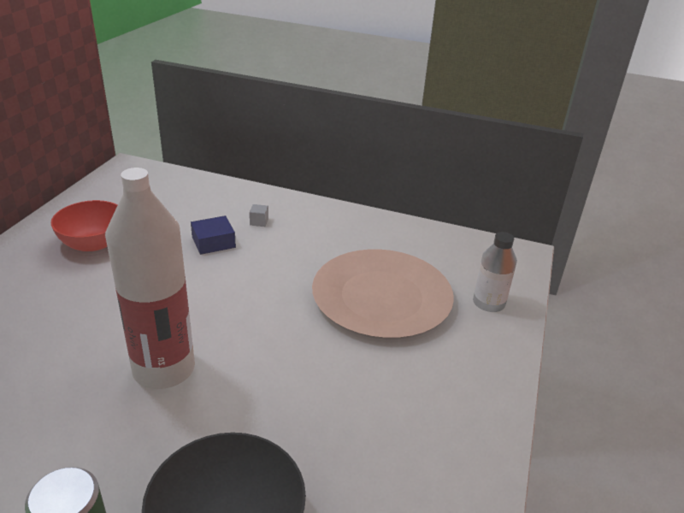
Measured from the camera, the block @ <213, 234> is 45 in away.
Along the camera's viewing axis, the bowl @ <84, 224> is 46 in out.
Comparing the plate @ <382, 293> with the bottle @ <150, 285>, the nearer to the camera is the bottle.
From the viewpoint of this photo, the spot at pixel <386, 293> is 42 in away.
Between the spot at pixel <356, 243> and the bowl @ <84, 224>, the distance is 20 in.
